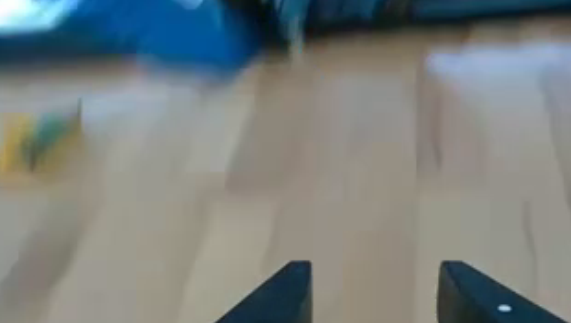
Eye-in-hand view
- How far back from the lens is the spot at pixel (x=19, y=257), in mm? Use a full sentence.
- The depth of the spot at pixel (x=19, y=257) is 432 mm.
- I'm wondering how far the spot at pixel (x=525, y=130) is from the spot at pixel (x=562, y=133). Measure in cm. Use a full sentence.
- The distance separating the spot at pixel (x=562, y=133) and the spot at pixel (x=525, y=130) is roughly 2.5 cm.
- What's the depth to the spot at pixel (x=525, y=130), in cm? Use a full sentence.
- The camera sees the spot at pixel (x=525, y=130) at a depth of 41.8 cm.
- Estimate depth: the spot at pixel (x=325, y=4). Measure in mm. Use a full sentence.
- Along the camera's viewing axis, the spot at pixel (x=325, y=4) is 578 mm out.
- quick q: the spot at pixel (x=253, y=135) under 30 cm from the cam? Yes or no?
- no
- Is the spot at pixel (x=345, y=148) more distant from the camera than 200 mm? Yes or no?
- yes
